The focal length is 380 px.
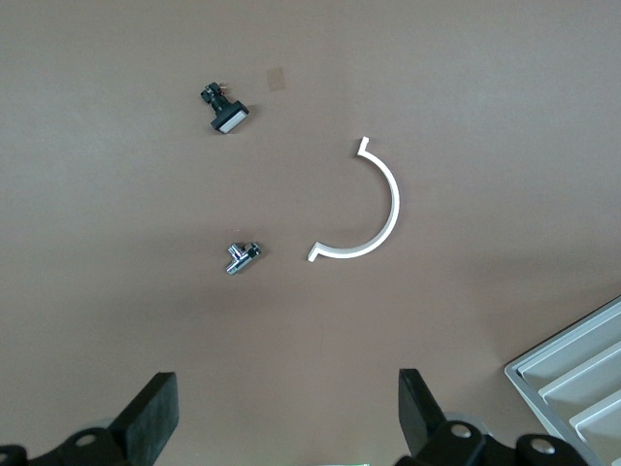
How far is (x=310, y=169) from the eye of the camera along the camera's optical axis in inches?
21.53

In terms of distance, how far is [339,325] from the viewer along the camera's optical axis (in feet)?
1.964

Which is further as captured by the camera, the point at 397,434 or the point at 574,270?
the point at 397,434

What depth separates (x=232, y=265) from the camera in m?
0.566

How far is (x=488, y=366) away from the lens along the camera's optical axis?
0.606 meters

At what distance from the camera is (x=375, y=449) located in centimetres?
64.7

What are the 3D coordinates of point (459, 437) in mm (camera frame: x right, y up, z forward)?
(39, -54, 101)

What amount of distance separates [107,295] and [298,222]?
1.088 ft

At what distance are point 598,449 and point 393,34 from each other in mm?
565

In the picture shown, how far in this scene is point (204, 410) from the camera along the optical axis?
640 millimetres

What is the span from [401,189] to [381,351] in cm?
26.1

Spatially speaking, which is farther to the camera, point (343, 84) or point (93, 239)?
point (93, 239)

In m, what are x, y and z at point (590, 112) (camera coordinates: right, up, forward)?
(0.384, 0.174, 0.517)

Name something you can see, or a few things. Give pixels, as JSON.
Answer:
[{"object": "white C-shaped ring", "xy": [396, 203]}]

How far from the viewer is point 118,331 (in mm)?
613

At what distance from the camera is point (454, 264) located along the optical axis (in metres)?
0.571

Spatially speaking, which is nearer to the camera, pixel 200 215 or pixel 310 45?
pixel 310 45

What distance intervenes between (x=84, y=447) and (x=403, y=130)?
51.4 centimetres
